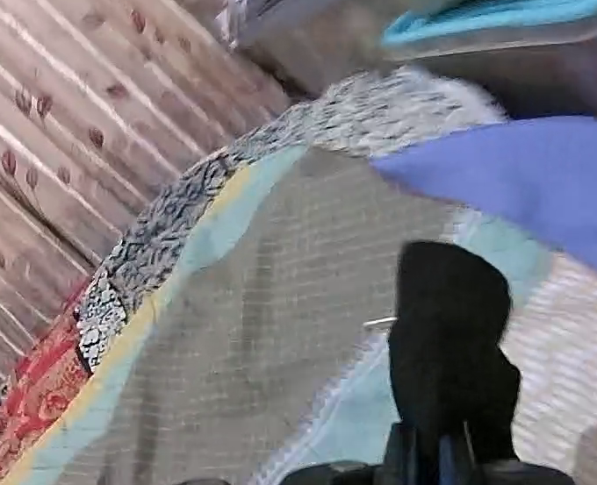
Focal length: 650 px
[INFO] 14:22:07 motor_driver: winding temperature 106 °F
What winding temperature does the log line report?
The log line reports a winding temperature of 106 °F.
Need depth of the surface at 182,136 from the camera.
Roughly 1.37 metres from the viewpoint.
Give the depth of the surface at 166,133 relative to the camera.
That's 1.35 metres.
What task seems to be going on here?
Possibly handling or folding cloth
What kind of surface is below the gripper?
The gripper is over layers of patterned and coloured cloth.
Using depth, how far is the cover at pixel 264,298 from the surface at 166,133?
approx 0.81 metres
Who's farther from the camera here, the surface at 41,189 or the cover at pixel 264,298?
The surface at 41,189 is the farther one.
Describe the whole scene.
A black gripper part reaches in from the bottom over a greyish-brown cloth with teal and yellow edges. Around it are other fabrics, including a blue-purple piece, a red patterned piece and a striped pinkish one with a leaf or flower print. A bright turquoise item sits at the top right.
